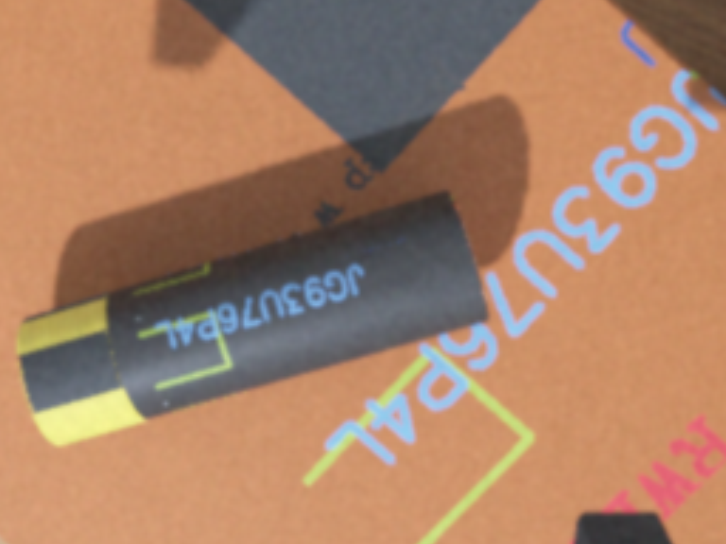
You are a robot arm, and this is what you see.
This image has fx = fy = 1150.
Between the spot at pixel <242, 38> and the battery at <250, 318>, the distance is two inches.
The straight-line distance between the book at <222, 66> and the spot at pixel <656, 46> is three inches.
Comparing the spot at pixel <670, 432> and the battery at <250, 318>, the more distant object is the spot at pixel <670, 432>.
